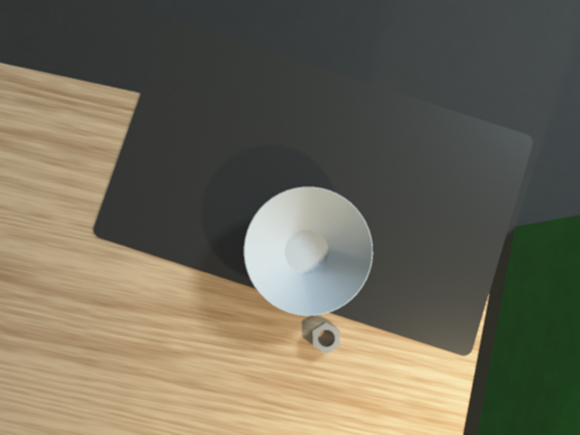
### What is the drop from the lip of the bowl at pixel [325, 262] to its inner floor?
Approximately 2.4 inches.

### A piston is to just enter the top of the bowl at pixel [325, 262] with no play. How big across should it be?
Approximately 6.9 inches.

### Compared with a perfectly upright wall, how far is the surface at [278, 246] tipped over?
Approximately 44°.

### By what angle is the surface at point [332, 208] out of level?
Approximately 48°.

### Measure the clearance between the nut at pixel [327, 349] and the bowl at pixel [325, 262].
Approximately 1.6 inches.

